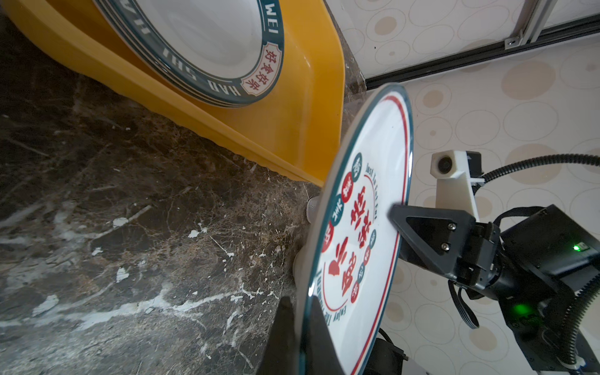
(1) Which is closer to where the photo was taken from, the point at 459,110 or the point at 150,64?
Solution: Pretty sure it's the point at 150,64.
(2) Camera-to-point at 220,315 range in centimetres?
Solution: Depth: 24.4 centimetres.
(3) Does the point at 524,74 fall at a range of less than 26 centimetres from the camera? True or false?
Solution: false
